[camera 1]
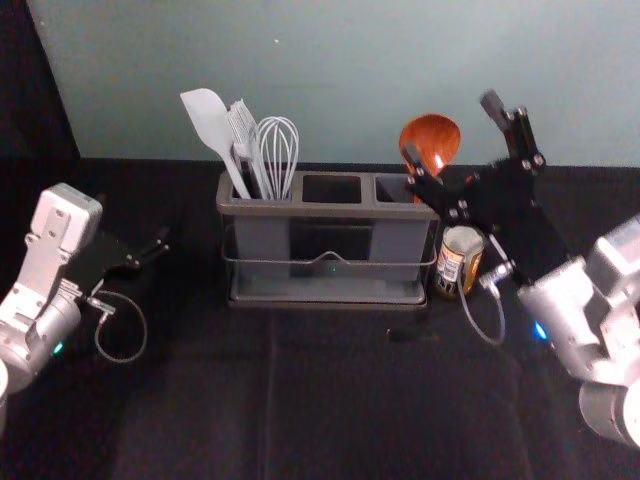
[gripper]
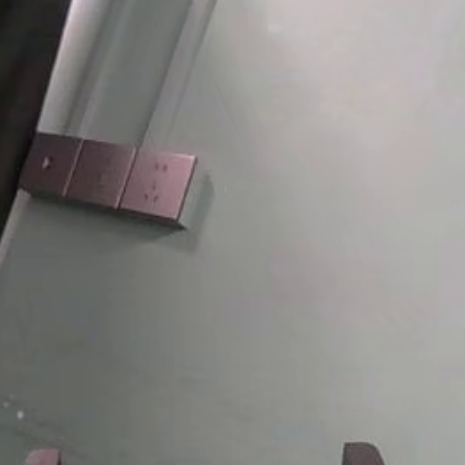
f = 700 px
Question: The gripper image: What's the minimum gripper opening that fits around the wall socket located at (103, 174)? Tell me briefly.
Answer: 88 mm or so.

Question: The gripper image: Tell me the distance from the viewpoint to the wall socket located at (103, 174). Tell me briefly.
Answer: 910 mm or so.

